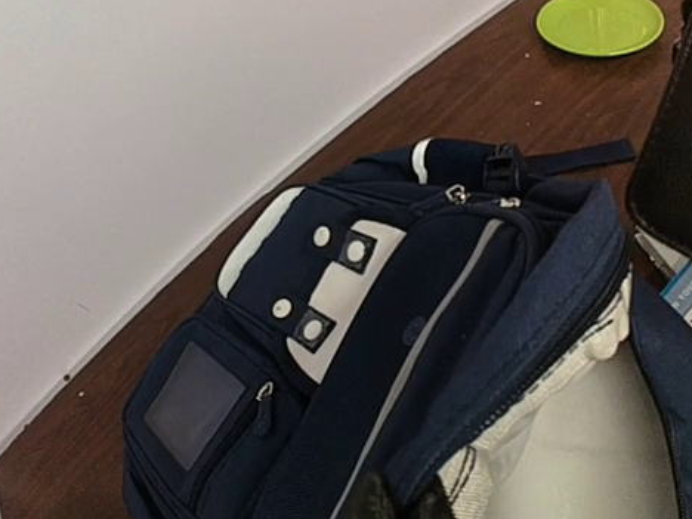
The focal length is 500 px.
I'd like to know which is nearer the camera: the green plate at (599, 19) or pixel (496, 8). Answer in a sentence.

It's the green plate at (599, 19).

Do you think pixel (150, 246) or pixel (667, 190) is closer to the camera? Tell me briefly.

Looks like pixel (667, 190).

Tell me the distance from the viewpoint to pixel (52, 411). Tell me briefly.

Estimated at 510 mm.

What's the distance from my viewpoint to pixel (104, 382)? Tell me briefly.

Somewhere near 497 mm.

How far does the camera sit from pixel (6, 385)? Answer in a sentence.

The camera is 509 mm from pixel (6, 385).

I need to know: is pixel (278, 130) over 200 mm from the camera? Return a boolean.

true

